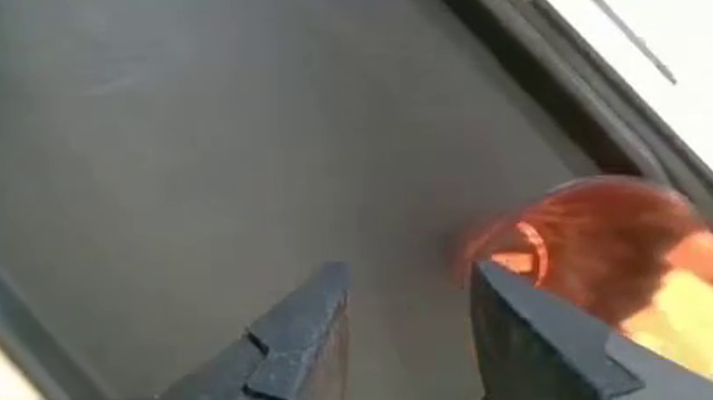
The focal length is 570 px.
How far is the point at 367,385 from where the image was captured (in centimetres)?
35.4

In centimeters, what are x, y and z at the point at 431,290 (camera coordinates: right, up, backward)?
(4.6, -5.6, -35.5)

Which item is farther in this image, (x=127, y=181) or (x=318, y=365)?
(x=127, y=181)

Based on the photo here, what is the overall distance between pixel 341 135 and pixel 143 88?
12.9cm

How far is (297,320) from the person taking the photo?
0.257 ft

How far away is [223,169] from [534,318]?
0.299m

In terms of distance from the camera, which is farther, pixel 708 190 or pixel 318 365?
pixel 708 190

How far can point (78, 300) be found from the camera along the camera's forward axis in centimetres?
35.6

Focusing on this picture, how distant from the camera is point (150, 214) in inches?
14.02

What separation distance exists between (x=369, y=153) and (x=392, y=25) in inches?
3.25

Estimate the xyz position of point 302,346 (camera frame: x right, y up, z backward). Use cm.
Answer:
(-0.7, -1.8, -7.0)

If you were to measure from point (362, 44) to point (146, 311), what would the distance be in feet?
0.704

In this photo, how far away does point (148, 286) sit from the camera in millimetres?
356

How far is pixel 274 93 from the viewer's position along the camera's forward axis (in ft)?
1.171

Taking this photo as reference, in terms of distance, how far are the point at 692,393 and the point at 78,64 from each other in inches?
14.99

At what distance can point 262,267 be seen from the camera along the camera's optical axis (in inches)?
13.99

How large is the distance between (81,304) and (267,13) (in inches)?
8.54

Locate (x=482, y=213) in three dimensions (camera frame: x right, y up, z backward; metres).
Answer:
(0.078, -0.008, -0.355)

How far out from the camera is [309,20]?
0.358m

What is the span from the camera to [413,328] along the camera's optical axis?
1.163 ft

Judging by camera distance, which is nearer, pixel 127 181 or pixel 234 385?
pixel 234 385
